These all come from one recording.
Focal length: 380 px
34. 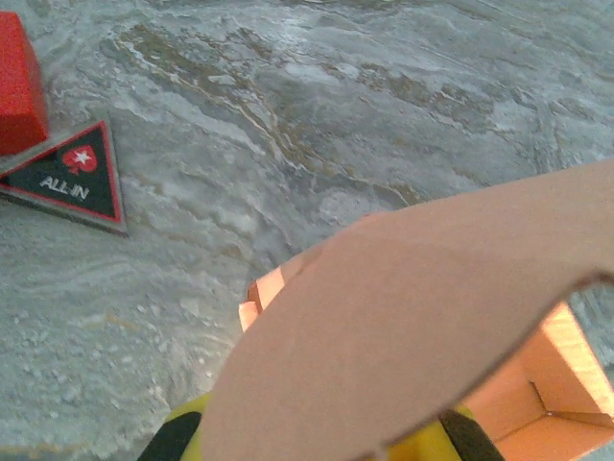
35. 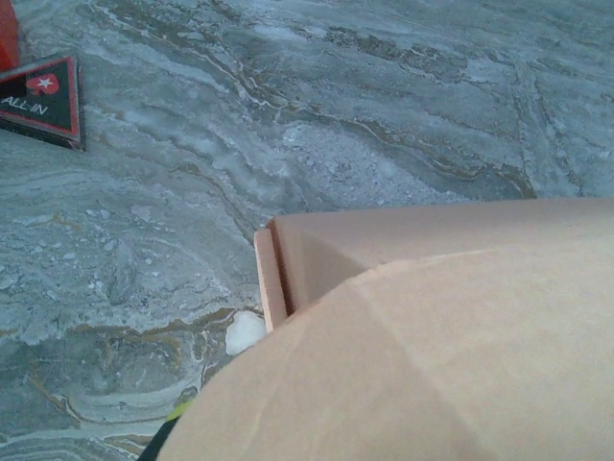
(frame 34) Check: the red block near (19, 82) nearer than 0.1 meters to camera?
no
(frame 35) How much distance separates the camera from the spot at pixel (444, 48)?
0.316 meters
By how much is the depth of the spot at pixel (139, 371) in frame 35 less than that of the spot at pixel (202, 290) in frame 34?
0.043 meters
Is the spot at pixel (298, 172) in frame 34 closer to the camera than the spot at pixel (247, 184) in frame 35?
no
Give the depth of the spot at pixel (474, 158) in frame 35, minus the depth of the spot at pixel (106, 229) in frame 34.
0.067 meters
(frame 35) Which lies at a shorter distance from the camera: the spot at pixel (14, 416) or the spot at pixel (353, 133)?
the spot at pixel (14, 416)
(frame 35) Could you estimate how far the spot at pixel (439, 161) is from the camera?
0.240 meters
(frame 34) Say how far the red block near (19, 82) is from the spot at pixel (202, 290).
0.124 meters
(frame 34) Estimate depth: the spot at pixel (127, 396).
0.159 meters
